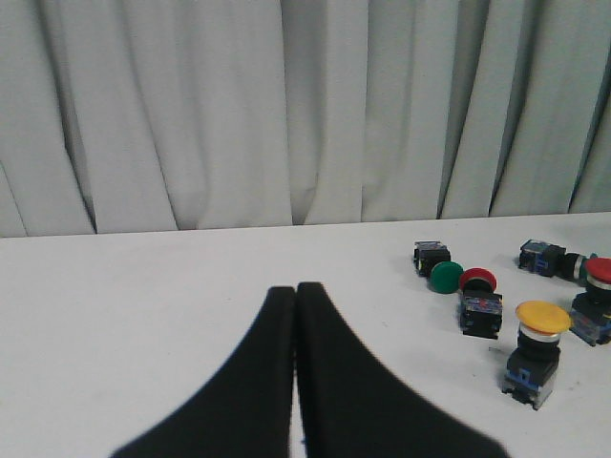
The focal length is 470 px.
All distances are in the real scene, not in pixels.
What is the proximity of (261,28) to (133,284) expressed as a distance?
35.3cm

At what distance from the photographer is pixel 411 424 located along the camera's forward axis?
0.063m

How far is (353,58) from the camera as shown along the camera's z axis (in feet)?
1.960

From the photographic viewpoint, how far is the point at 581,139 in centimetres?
67.2

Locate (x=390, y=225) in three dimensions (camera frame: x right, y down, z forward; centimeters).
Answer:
(13.1, 2.7, 71.8)

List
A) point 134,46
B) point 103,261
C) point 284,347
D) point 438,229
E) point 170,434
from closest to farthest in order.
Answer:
point 170,434
point 284,347
point 134,46
point 103,261
point 438,229

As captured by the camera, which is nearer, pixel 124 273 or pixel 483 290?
pixel 483 290

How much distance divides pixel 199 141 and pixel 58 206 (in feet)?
0.732

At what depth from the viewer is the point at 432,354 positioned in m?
0.479

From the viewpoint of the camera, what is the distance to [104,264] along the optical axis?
0.624 metres

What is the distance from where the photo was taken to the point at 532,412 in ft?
1.323

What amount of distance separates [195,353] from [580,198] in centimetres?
61.5

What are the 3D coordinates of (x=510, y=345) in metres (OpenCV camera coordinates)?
(0.211, 0.142, 0.487)

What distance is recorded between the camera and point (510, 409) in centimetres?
40.8

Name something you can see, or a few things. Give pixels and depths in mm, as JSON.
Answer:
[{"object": "yellow button", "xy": [541, 318], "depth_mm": 382}, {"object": "red button", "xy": [477, 280], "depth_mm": 506}]

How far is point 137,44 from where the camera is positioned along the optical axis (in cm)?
58.1

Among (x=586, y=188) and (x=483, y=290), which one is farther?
(x=586, y=188)

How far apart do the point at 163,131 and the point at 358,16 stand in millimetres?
293
